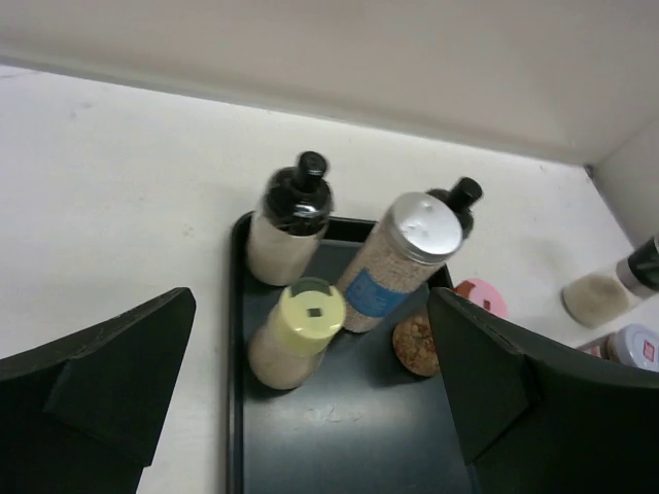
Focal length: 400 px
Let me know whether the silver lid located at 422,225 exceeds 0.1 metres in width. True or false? False.
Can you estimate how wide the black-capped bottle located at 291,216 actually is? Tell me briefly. About 0.058 metres.
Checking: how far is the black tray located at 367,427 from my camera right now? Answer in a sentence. I'd estimate 0.351 metres.
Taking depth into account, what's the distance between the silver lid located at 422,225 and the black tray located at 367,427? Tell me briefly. Around 0.186 metres.
